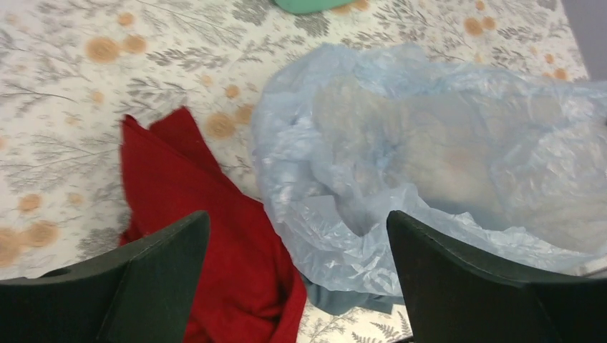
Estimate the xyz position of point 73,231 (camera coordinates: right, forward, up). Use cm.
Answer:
(-26.9, 35.3, -6.5)

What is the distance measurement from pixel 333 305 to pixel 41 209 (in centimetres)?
36.0

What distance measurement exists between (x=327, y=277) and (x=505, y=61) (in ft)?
1.737

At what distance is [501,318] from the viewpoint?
65 millimetres

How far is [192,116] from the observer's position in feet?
1.344

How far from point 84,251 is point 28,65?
0.241 metres

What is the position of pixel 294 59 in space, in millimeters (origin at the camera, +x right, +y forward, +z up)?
(-16, 462, 173)

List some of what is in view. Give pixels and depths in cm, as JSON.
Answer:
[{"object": "red cloth", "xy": [175, 186], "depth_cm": 34.1}]

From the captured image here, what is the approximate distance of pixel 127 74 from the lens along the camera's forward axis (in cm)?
40.1

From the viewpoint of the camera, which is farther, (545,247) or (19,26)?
(19,26)

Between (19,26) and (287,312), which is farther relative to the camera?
(19,26)

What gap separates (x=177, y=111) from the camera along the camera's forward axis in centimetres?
39.0

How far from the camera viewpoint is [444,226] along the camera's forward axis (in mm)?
243

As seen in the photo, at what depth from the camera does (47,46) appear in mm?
386

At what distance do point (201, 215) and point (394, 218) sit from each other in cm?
8.8

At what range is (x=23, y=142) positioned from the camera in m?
0.359

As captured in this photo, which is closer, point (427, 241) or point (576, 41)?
point (427, 241)

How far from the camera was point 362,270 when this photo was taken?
29.7 cm
